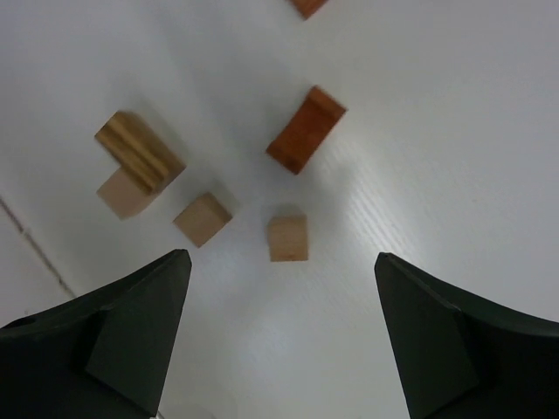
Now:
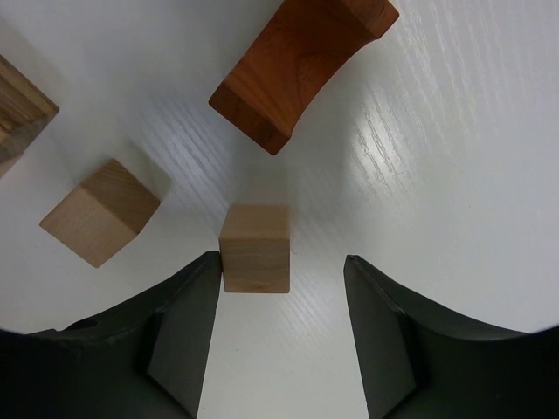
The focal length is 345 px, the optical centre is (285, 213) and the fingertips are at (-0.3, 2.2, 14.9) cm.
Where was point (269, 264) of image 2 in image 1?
[296, 239]
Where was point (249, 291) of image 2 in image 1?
[284, 260]
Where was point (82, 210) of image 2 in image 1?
[196, 212]
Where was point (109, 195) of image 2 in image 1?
[210, 205]
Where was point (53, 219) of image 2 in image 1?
[180, 218]
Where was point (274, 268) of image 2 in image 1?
[299, 242]
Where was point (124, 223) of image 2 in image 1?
[219, 217]
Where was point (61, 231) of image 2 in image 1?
[183, 225]
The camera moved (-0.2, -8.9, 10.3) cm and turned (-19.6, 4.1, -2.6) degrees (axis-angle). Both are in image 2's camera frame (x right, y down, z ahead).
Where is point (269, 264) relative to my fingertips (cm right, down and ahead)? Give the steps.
Same point in image 1: (296, 239)
Lens distortion: small
Without the rotation = (296, 239) rotated by (19.6, -4.1, 2.6) degrees = (273, 119)
Shift in y = 119 - 264 = -145 px
Pixels from centre = 119 - 213 = -94 px
Depth = (focal length * move down - pixels from centre * move ahead) / shift = (345 * (-8.9) - (-94) * 10.3) / (-145) = (-3070.5 - (-968.2)) / (-145) = -2102.3 / (-145) = 14.5 cm
Right of the camera = (x - centre x) * depth / focal length = (269 - 285) * 14.5 / 345 = -0.7 cm
Down from the camera = (y - centre y) * depth / focal length = (264 - 213) * 14.5 / 345 = 2.1 cm
Offset = (right, down, depth) - fingertips = (-0.7, 2.1, 14.5) - (-0.3, 2.2, 14.9) = (-0.4, -0.1, -0.4) cm
Between the fingers? yes
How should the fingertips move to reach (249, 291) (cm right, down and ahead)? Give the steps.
Same point in image 1: (284, 260)
Lens distortion: small
Without the rotation = (284, 260) rotated by (19.6, -4.1, 2.6) degrees = (259, 140)
Shift in y = 140 - 291 = -151 px
Pixels from centre = 140 - 213 = -73 px
Depth = (focal length * move down - pixels from centre * move ahead) / shift = (345 * (-8.9) - (-73) * 10.3) / (-151) = (-3070.5 - (-751.9)) / (-151) = -2318.6 / (-151) = 15.4 cm
Right of the camera = (x - centre x) * depth / focal length = (249 - 285) * 15.4 / 345 = -1.6 cm
Down from the camera = (y - centre y) * depth / focal length = (291 - 213) * 15.4 / 345 = 3.5 cm
Offset = (right, down, depth) - fingertips = (-1.6, 3.5, 15.4) - (-0.3, 2.2, 14.9) = (-1.3, 1.3, 0.5) cm
Between the fingers? maybe
